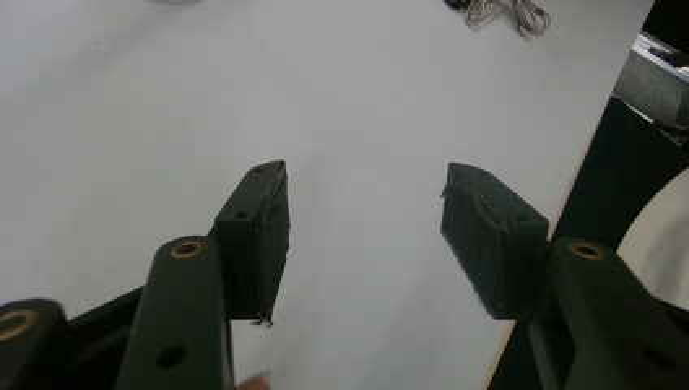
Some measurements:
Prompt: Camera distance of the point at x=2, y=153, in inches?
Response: 6.6 inches

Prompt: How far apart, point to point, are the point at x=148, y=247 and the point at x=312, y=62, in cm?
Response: 14.2 centimetres

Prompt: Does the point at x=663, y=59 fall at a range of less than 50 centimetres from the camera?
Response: no

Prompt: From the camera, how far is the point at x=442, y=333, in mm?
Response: 174 millimetres

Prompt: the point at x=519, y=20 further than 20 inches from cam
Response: no

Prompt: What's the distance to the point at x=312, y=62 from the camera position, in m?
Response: 0.223 metres

